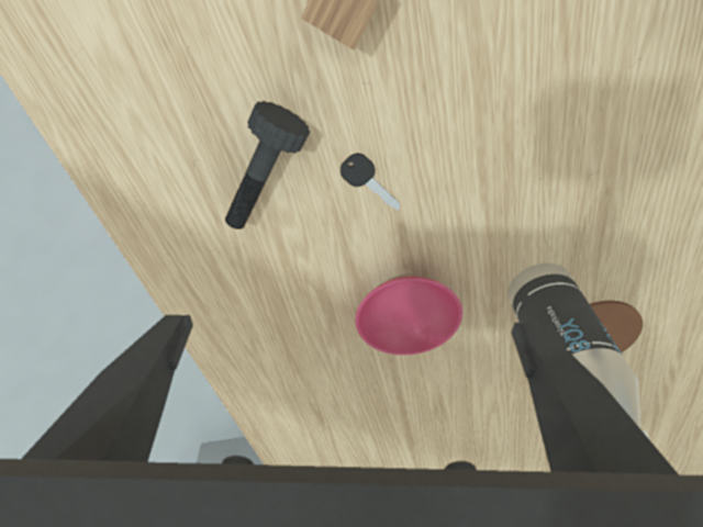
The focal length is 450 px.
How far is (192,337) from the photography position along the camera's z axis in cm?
43.3

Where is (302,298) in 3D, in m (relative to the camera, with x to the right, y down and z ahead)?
(-0.044, 0.031, 0.404)

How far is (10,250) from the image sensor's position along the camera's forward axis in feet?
4.08

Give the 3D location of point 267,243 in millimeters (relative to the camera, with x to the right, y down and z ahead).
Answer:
(-69, -17, 367)

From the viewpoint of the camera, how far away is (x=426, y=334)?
0.42 m

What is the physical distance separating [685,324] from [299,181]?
398mm

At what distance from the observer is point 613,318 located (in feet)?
1.39

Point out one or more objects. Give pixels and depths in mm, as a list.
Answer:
- bowl (409, 315): 415 mm
- bolt (274, 137): 273 mm
- bottle (575, 328): 325 mm
- key (365, 176): 328 mm

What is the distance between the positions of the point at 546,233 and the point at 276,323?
9.92 inches

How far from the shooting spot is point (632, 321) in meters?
0.43

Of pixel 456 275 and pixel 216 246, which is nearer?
pixel 216 246

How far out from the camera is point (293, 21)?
10.56 inches

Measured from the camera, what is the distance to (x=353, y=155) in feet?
1.04

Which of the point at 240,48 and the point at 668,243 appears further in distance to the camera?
the point at 668,243

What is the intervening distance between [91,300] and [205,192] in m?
1.24

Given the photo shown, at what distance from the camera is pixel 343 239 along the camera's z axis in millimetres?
366

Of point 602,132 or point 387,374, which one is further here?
point 387,374

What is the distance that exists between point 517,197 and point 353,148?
0.439 ft
